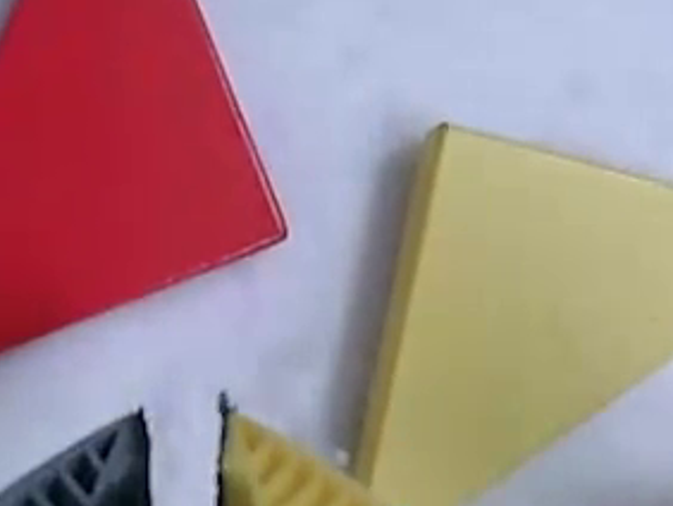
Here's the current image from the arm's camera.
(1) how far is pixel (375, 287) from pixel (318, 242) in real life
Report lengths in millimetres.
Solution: around 11 mm
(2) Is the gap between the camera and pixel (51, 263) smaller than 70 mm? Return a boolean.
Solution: false
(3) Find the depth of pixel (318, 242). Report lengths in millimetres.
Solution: around 160 mm
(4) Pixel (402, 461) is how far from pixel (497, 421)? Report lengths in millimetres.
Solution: around 15 mm
